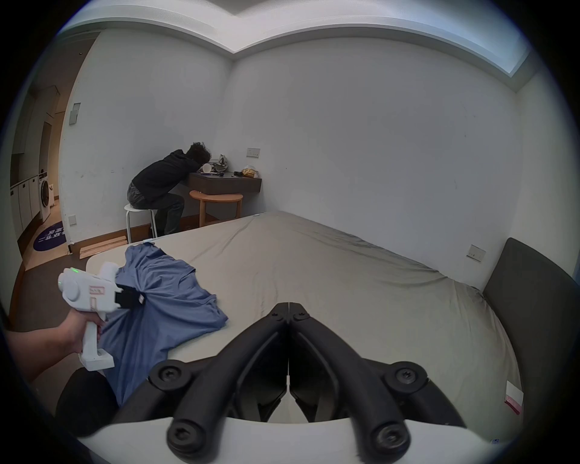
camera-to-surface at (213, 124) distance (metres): 1.8
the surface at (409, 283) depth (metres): 0.8
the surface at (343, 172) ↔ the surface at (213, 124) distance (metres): 1.8
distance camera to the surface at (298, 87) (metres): 1.2
